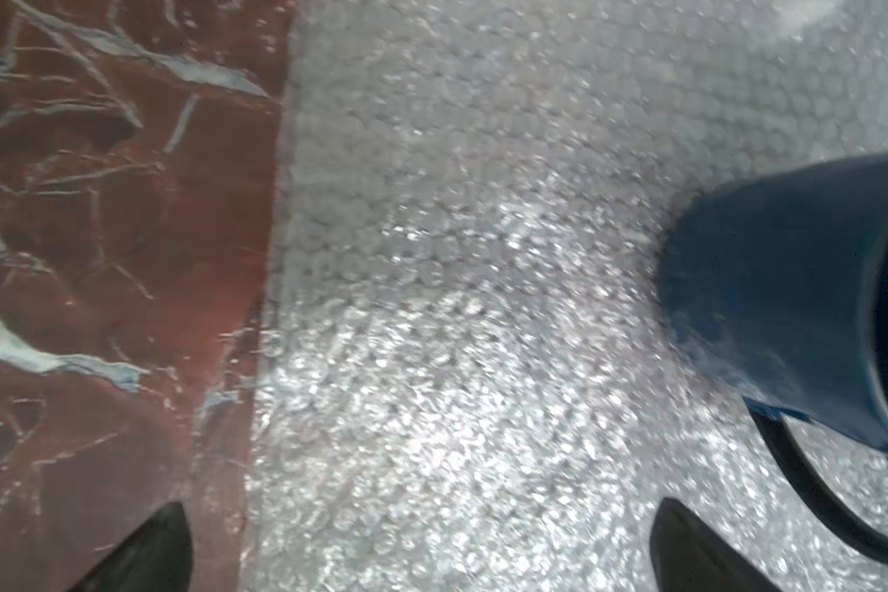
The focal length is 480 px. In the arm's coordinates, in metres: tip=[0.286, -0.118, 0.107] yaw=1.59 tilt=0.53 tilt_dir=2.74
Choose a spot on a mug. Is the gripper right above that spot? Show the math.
Mug: pixel (810, 298)
Going straight down, the gripper lands at: (363, 392)
Offset right in the image ≈ 0.118 m
Offset up in the image ≈ 0.036 m
Image right, in the arm's axes = (cos(yaw), sin(yaw)) = (cos(1.59), sin(1.59)) = (-0.019, 1.000)
Image up, in the arm's axes = (-sin(yaw), cos(yaw)) = (-1.000, -0.019)
Move = offset right × image right + offset up × image up = 0.118 × (-0.019, 1.000) + 0.036 × (-1.000, -0.019) = (-0.038, 0.117) m
Target = tip + move = (0.286, -0.118) + (-0.038, 0.117) = (0.248, -0.001) m
Length of the move = √((-0.038)² + 0.117²) = 0.123 m
Lined up (within 0.02 m)? 0.123 ≥ 0.02, so no
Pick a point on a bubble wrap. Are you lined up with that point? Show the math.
Bubble wrap: pixel (600, 24)
Going straight down, the gripper lands at: (363, 392)
Offset right in the image ≈ 0.098 m
Offset up in the image ≈ 0.137 m
Image right, in the arm's axes = (cos(yaw), sin(yaw)) = (cos(1.59), sin(1.59)) = (-0.019, 1.000)
Image up, in the arm's axes = (-sin(yaw), cos(yaw)) = (-1.000, -0.019)
Move = offset right × image right + offset up × image up = 0.098 × (-0.019, 1.000) + 0.137 × (-1.000, -0.019) = (-0.139, 0.095) m
Target = tip + move = (0.286, -0.118) + (-0.139, 0.095) = (0.147, -0.023) m
Length of the move = √((-0.139)² + 0.095²) = 0.168 m
Lined up (within 0.02 m)? 0.168 ≥ 0.02, so no
